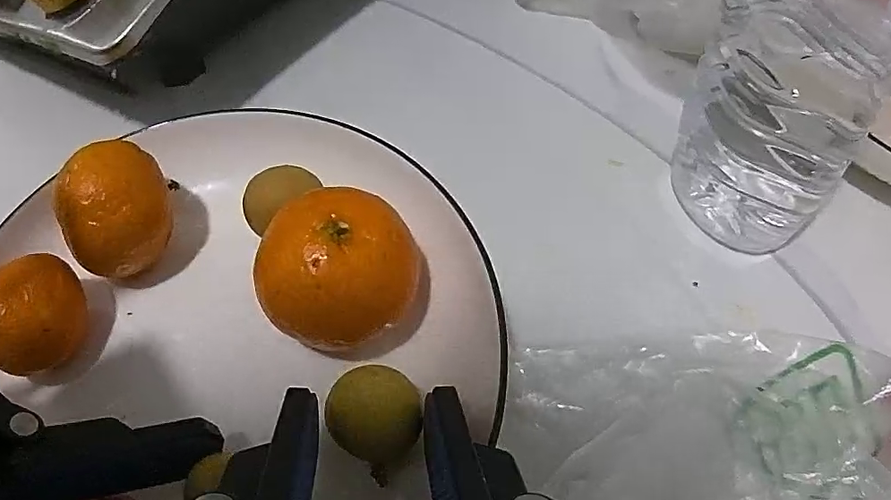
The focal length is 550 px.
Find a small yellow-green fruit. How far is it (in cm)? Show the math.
Position in the image: (372, 414)
Endpoints: (344, 450), (410, 381)
Size in pixels = sqrt((410 - 344)^2 + (450 - 381)^2) = 95 px
Actual size: about 2.3 cm
Depth = focal length * actual size / size in pixels = 550 * 2.3 / 95 = 13.3 cm
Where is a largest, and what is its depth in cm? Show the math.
Position in the image: (338, 266)
Endpoints: (260, 306), (410, 229)
Size in pixels = sqrt((410 - 260)^2 + (306 - 229)^2) = 169 px
Actual size: about 4.4 cm
Depth = focal length * actual size / size in pixels = 550 * 4.4 / 169 = 14.3 cm
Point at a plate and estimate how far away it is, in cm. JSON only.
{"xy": [471, 247], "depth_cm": 14.4}
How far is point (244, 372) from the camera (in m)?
0.16
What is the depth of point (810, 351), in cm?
12.2
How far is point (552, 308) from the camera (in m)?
0.17
